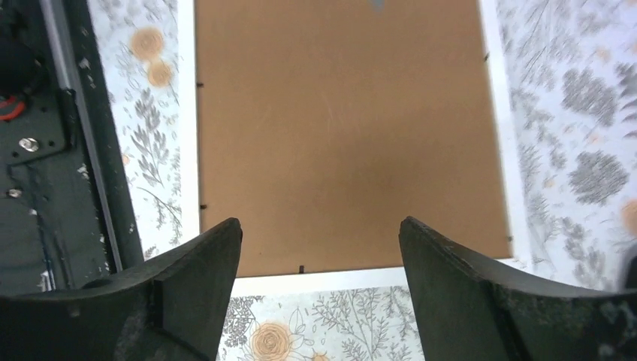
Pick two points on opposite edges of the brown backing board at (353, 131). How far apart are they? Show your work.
True size ≈ 30.5 cm
Endpoints: (199, 139), (493, 124)
Size in pixels = sqrt((493 - 199)^2 + (139 - 124)^2) = 294 px
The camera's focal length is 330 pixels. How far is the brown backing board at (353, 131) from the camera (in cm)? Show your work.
Distance from the camera = focal length * true size / size in pixels = 330 * 30.5 / 294 = 34.2 cm
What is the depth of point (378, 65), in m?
0.342
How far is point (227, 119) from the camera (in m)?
0.337
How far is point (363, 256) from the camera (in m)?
0.321
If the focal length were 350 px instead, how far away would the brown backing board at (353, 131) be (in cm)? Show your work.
Distance from the camera = focal length * true size / size in pixels = 350 * 30.5 / 294 = 36.3 cm
